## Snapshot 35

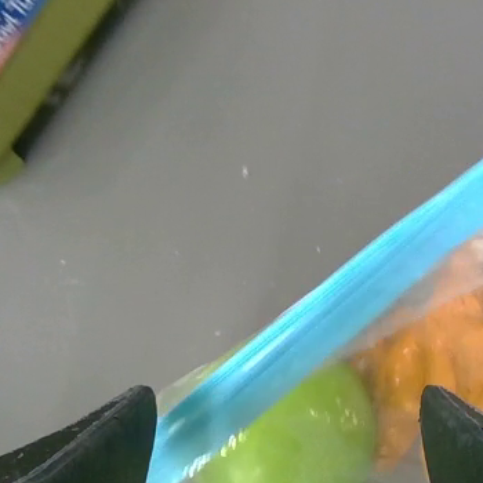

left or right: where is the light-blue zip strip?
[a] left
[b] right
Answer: b
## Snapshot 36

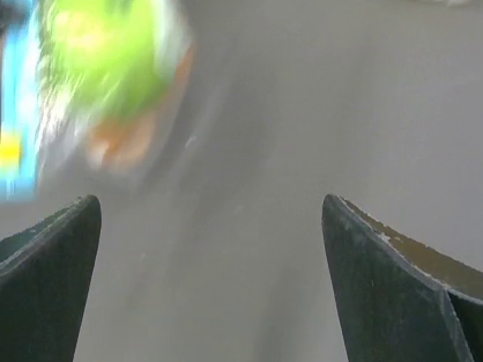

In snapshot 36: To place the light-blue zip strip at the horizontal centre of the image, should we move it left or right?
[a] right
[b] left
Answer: a
